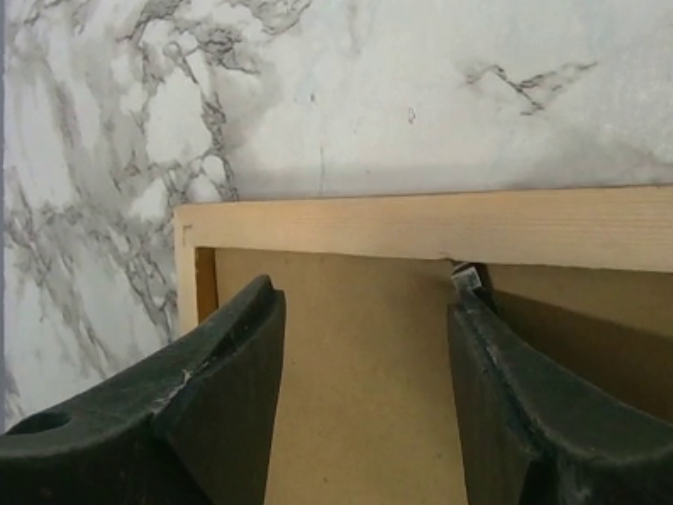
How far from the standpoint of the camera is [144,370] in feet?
0.330

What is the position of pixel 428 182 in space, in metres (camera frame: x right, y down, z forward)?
(0.024, -0.018, 0.171)

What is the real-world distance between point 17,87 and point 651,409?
1.476 feet

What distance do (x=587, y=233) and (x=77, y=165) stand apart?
318 mm

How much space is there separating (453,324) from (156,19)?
0.211 meters

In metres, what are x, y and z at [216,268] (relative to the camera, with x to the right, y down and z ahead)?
(-0.042, 0.005, 0.237)

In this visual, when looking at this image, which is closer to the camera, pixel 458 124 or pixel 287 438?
pixel 458 124

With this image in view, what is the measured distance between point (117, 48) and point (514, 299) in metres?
0.253

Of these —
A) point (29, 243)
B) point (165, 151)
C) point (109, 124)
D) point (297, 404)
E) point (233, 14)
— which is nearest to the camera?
point (297, 404)

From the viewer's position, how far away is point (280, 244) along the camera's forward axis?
0.196 m

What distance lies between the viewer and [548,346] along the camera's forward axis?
138 mm

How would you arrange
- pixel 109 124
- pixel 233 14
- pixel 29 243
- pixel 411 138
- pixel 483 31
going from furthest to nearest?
1. pixel 29 243
2. pixel 109 124
3. pixel 233 14
4. pixel 411 138
5. pixel 483 31

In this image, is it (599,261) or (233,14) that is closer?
(599,261)

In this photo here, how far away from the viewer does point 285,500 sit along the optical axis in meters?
0.219

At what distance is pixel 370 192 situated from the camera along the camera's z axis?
7.43 inches

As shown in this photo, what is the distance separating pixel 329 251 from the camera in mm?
181

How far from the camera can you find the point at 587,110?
0.441 feet

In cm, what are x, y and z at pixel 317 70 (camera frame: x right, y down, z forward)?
(-0.6, -5.6, 20.3)

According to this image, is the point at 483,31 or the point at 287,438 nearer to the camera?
the point at 483,31

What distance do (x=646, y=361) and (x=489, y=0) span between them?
0.088 m

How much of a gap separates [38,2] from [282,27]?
265mm

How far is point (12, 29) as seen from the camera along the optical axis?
45.4cm

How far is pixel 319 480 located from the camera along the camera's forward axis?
0.203 meters
